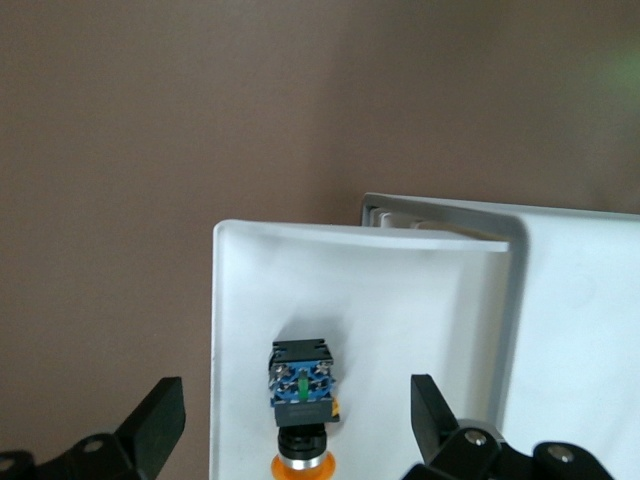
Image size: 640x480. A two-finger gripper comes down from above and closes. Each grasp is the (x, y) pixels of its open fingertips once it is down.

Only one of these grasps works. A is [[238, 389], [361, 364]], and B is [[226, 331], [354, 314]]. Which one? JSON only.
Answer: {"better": "A", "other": "misses"}

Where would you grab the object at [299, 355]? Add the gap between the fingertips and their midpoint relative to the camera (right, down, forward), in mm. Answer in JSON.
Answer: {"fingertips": [[252, 384], [347, 367]], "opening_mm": 57, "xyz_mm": [-13, 80, 230]}

